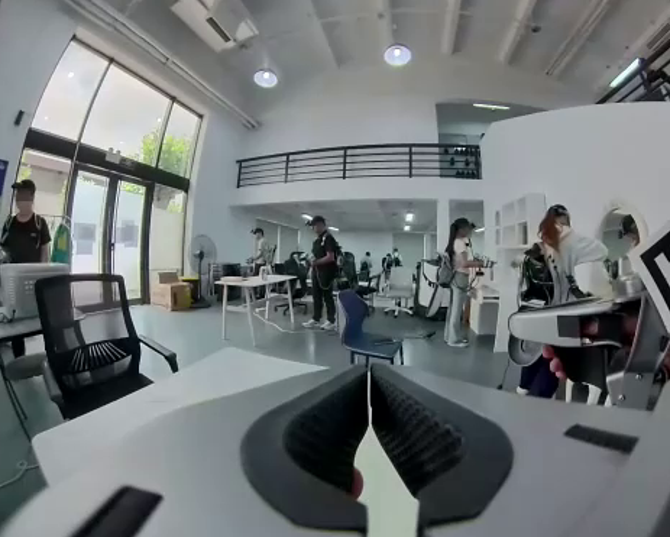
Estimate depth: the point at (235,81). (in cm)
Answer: 458 cm
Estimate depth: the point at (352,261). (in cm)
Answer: 401 cm
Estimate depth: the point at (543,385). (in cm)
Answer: 115 cm
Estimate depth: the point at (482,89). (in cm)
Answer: 370 cm
